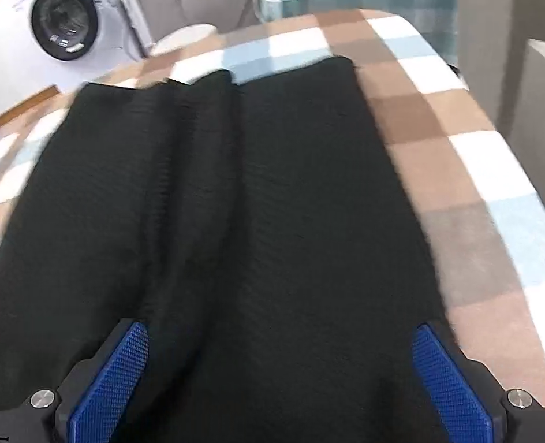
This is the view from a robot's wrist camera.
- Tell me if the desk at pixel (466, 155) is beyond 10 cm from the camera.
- yes
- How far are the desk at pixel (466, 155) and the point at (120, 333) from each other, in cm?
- 23.2 cm
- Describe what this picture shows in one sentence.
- A piece of black fabric with a fold running down it lies on a surface with a brown, white and light blue checkered pattern, with two blue gripper fingers at the bottom edges.
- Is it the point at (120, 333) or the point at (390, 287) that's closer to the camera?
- the point at (120, 333)
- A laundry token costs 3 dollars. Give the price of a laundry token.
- 3 dollars
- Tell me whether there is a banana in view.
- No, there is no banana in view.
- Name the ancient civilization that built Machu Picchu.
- The Inca civilization built Machu Picchu.
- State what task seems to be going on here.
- The gripper seems to be folding or spreading out a piece of dark cloth.
